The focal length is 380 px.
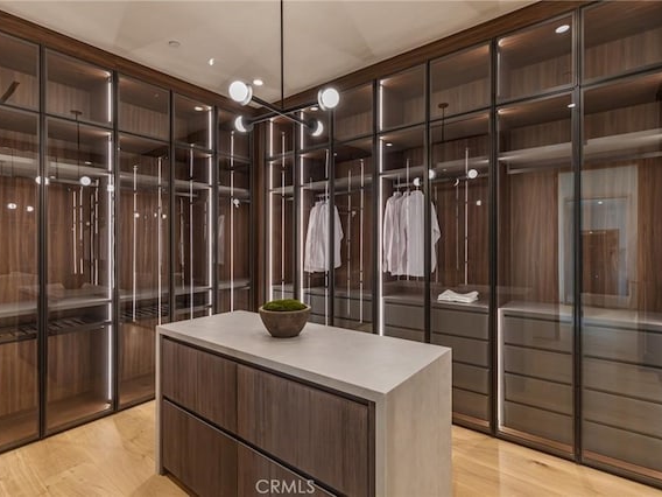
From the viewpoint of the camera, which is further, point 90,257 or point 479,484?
point 90,257

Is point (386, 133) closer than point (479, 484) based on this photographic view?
No

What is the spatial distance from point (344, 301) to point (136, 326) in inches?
78.4

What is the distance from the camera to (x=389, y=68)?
3454 millimetres

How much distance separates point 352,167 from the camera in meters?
3.87

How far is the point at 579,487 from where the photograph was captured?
2.34m

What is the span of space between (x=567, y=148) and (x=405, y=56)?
154cm

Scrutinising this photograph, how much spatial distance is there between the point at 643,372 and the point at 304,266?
2.94 m

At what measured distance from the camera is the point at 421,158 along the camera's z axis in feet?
11.5

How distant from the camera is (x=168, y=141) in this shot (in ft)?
12.1

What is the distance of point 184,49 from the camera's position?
126 inches

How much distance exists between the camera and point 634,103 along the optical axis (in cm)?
251

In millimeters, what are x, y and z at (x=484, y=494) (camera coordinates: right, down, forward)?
(888, 1427, 2253)

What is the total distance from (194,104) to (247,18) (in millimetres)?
1426

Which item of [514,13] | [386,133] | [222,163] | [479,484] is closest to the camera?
[479,484]

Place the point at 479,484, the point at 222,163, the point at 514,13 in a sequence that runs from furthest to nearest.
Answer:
the point at 222,163, the point at 514,13, the point at 479,484

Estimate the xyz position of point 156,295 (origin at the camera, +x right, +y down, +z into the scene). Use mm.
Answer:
(-1686, 456, 3629)

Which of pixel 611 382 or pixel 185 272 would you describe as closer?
pixel 611 382

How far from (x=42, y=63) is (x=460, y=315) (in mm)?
3748

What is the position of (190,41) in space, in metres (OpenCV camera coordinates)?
(-1.15, -1.69, 3.08)

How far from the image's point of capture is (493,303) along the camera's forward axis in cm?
296

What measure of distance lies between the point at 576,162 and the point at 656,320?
3.58 feet

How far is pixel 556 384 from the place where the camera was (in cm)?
269
